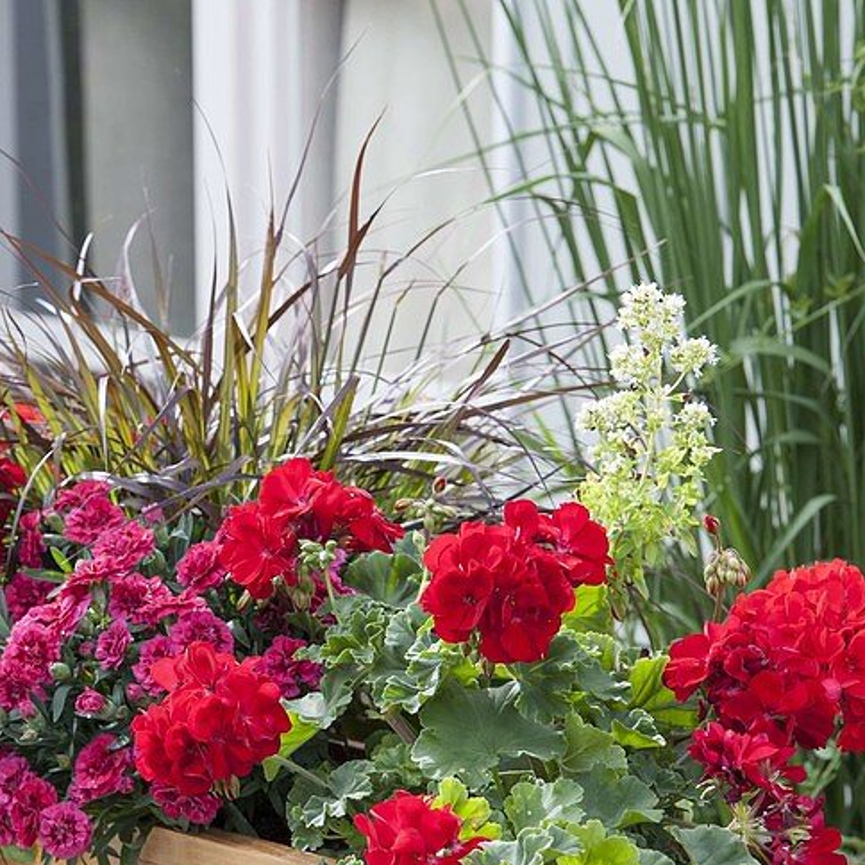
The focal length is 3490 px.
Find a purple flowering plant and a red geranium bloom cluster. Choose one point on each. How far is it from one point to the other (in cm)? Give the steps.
Purple flowering plant: at (92, 678), depth ≈ 169.9 cm
Red geranium bloom cluster: at (799, 705), depth ≈ 158.0 cm
Offset in the image plane ≈ 32.3 cm
Depth offset = 169.9 - 158.0 = 11.9 cm
Total distance = √(offset in the image plane² + depth offset²) = √(32.3² + 11.9²) = 34.4 cm
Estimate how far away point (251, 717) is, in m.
1.572
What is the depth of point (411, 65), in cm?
277.1
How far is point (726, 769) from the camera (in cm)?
158.7
